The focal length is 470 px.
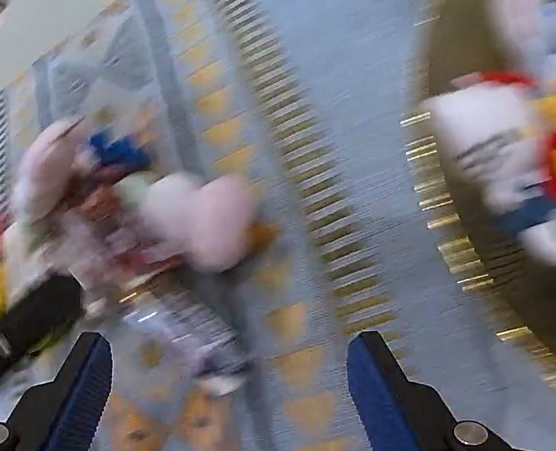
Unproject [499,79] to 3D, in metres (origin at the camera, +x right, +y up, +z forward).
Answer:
(0.108, 0.069, 0.200)

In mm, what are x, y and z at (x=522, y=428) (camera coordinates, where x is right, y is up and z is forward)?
(128, -103, 202)

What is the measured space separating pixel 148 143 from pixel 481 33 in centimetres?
24.2

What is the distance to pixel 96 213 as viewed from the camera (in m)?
0.278

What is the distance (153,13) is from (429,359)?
35.3 cm

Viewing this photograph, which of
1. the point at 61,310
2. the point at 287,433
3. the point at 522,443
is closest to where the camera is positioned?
the point at 61,310

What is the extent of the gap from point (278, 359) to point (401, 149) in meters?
0.140

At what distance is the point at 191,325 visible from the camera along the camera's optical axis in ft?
0.812

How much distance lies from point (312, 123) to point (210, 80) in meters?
0.093

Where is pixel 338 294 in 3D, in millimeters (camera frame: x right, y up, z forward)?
(34, -38, 260)

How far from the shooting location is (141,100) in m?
0.354

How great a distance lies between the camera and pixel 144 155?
1.079 ft

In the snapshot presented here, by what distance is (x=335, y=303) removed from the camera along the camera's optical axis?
0.849 ft

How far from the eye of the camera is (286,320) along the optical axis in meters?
0.267

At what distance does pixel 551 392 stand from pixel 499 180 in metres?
0.114

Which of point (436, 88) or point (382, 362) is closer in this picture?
point (382, 362)

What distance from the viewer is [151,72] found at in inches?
14.11

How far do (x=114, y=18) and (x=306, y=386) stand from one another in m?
0.363

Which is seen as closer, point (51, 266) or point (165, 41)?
point (51, 266)

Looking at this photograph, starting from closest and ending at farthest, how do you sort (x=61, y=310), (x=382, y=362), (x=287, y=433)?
(x=382, y=362) → (x=61, y=310) → (x=287, y=433)

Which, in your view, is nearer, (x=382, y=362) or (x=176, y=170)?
(x=382, y=362)

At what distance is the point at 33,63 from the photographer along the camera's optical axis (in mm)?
429

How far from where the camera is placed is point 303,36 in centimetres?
31.2
